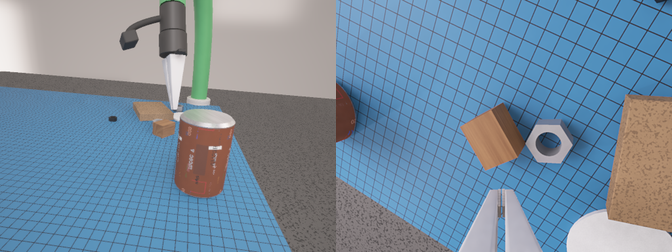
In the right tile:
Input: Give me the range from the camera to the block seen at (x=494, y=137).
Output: 0.181 meters
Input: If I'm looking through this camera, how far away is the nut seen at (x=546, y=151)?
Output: 0.193 meters
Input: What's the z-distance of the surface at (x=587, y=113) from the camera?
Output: 0.183 meters
